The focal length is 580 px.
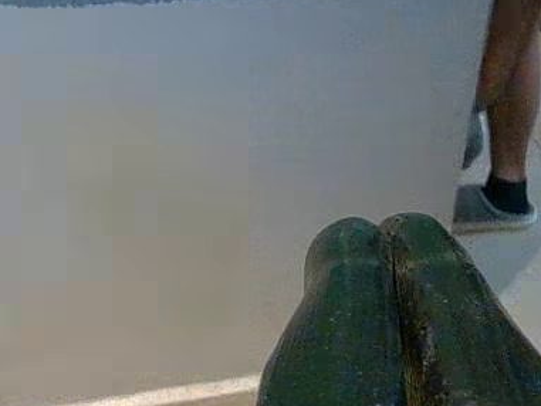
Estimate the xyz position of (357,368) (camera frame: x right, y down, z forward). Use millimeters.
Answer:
(9, 17, 60)

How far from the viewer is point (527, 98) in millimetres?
940

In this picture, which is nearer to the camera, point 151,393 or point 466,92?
point 466,92

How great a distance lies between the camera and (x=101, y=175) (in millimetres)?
549

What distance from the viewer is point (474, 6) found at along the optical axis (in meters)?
0.479

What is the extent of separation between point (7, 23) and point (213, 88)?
0.157 meters

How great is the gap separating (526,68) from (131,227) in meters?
0.684

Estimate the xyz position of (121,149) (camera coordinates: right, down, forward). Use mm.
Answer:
(-131, -47, 533)

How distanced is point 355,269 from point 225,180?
1.628 ft

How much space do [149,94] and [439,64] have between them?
25.5cm

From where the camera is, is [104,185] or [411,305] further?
[104,185]

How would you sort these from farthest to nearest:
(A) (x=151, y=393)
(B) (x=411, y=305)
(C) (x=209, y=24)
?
(A) (x=151, y=393)
(C) (x=209, y=24)
(B) (x=411, y=305)

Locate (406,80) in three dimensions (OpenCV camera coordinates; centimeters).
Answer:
(12.4, -11.2, 51.9)

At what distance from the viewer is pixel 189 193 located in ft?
1.878

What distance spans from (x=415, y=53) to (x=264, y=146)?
0.161 metres

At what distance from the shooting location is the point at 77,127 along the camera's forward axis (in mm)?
514

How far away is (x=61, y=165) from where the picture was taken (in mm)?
538

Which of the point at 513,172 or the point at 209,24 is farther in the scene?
the point at 513,172

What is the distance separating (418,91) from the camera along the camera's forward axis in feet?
1.733

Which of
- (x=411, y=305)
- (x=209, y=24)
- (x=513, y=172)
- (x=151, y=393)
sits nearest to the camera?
(x=411, y=305)

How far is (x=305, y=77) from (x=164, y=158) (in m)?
0.149

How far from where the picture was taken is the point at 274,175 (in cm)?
57.0

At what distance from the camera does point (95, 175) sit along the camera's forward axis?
54.8 cm
